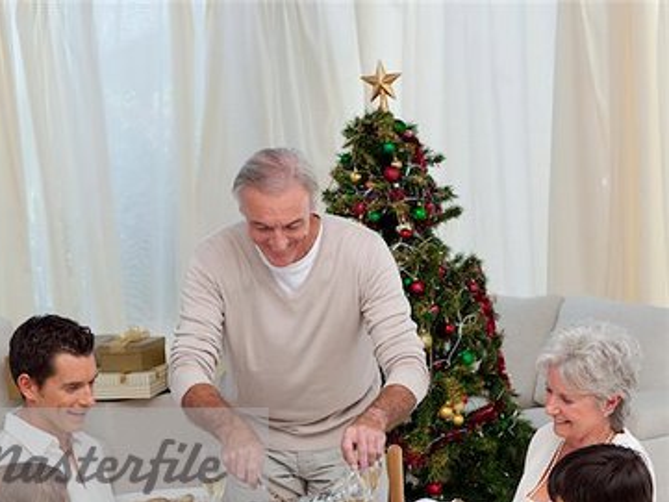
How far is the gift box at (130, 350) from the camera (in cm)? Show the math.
Endpoints: (95, 356), (165, 350)
Actual size ≈ 26.9 cm
Size in pixels = √((165 − 95)² + (356 − 350)²) = 70 px
Focal length ≈ 1550 px
Depth = focal length × actual size ÷ size in pixels = 1550 × 26.9 ÷ 70 = 595.6 cm
